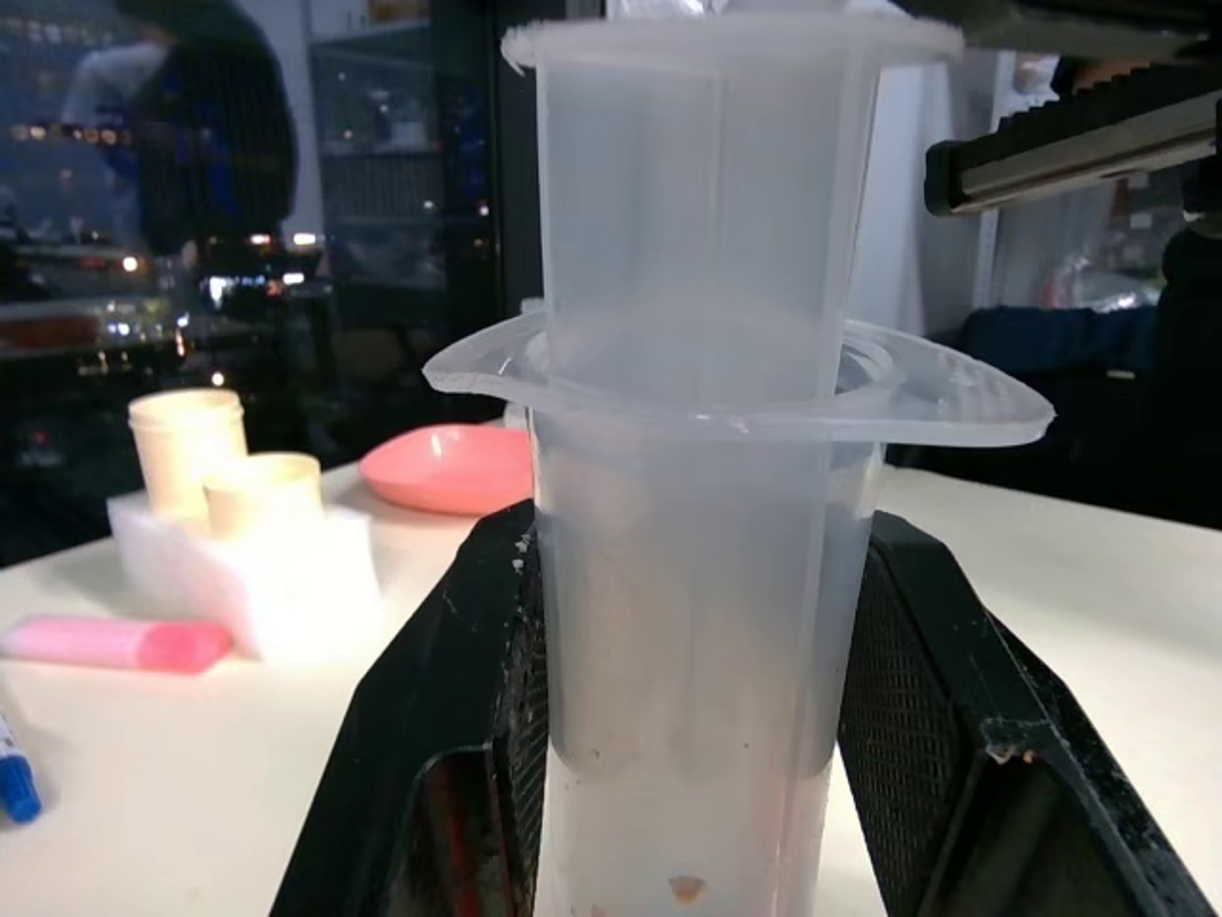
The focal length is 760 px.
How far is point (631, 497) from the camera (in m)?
0.07
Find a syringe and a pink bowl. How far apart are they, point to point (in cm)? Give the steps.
Syringe: at (694, 575), depth ≈ 7.2 cm
Pink bowl: at (449, 465), depth ≈ 66.2 cm
Offset across the image ≈ 15.3 cm
Depth offset = 66.2 - 7.2 = 59.0 cm
Distance = √(offset across the image² + depth offset²) = √(15.3² + 59.0²) = 61.0 cm
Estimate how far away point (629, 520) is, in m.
0.07
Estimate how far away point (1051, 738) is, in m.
0.06
